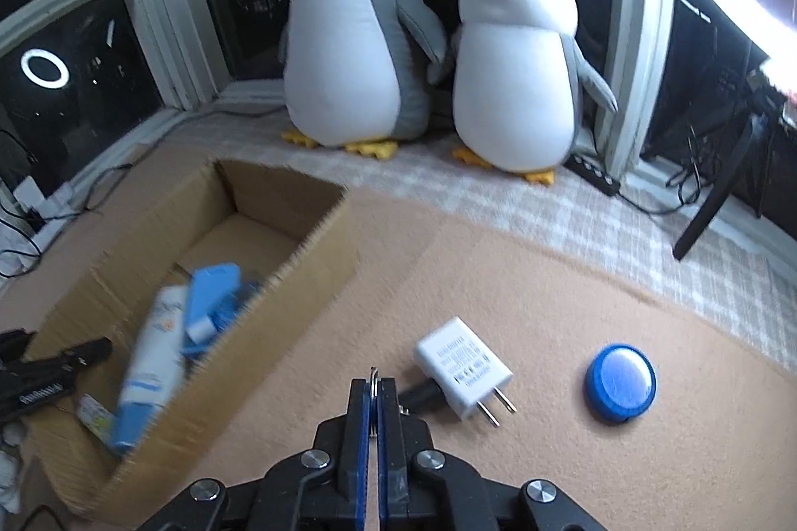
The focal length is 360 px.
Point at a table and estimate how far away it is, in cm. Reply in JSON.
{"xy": [601, 473], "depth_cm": 15.2}
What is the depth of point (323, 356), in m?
0.22
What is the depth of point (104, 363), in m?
0.23
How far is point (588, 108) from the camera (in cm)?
30.6
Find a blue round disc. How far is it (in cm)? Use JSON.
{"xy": [621, 382], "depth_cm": 16.8}
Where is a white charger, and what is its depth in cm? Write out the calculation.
Pixel: (460, 372)
Edge pixels: (444, 395), (494, 353)
Size in pixels = sqrt((494 - 444)**2 + (395 - 353)**2) = 65 px
Real size ~ 3.5 cm
Depth = focal length * real size / size in pixels = 360 * 3.5 / 65 = 19.4 cm
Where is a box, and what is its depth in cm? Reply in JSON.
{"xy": [279, 301], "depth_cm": 18.8}
